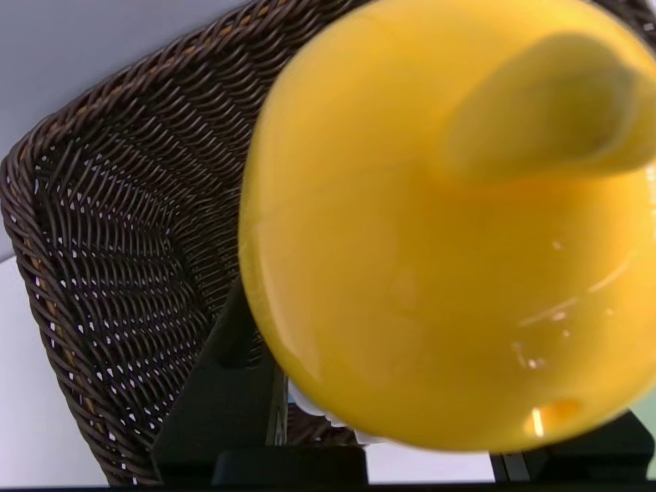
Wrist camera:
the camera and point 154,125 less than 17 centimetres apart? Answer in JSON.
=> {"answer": false}
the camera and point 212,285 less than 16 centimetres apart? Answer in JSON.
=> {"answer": false}
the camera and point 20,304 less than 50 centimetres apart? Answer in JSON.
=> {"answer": true}
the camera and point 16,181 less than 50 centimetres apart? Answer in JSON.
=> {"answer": true}
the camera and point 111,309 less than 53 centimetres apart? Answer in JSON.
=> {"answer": true}
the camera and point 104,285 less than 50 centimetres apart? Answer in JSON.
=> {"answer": true}
